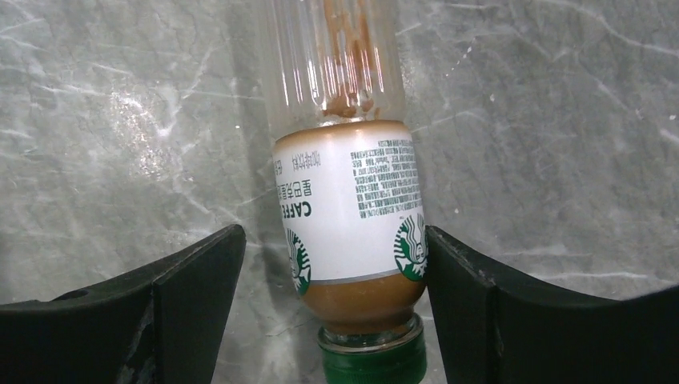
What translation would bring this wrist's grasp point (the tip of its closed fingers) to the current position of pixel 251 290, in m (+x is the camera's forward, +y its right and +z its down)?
(0.005, -0.036, 0.026)

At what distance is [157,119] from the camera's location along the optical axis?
151 millimetres

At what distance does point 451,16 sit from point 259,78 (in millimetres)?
98

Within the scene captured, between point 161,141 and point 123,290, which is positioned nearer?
point 123,290

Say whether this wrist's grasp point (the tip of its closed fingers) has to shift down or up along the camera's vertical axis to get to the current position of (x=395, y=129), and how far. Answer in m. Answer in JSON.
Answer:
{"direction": "up", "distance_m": 0.039}

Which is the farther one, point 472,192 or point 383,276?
point 472,192

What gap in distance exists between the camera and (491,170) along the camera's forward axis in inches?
6.73

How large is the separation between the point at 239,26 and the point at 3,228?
0.130 metres

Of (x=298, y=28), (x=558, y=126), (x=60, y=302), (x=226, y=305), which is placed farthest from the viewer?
(x=558, y=126)

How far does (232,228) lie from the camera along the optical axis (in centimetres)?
14.3

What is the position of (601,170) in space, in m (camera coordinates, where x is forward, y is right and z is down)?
(0.179, 0.133, -0.010)

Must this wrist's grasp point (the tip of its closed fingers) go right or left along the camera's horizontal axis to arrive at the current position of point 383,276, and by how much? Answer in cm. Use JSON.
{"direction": "right", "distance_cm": 1.8}

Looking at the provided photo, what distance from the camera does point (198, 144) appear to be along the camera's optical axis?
0.153 metres

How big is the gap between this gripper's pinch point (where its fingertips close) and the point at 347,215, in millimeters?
43

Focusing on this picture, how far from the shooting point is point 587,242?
17.7 cm

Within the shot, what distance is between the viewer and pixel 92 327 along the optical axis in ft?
0.204

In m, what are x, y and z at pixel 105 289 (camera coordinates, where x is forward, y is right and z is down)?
(0.079, -0.056, 0.023)

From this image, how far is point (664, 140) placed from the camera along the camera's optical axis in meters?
0.185

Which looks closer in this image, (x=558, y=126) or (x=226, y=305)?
(x=226, y=305)

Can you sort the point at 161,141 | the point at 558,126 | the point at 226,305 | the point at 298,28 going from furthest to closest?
the point at 558,126, the point at 161,141, the point at 226,305, the point at 298,28

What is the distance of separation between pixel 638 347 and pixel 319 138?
0.282 ft

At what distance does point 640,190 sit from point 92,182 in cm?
26.6

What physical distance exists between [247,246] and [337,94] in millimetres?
82

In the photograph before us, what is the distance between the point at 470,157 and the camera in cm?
17.0

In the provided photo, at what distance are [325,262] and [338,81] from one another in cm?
5.7

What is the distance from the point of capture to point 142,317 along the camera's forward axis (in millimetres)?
77

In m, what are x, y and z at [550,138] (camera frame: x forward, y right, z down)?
(0.176, 0.104, -0.026)
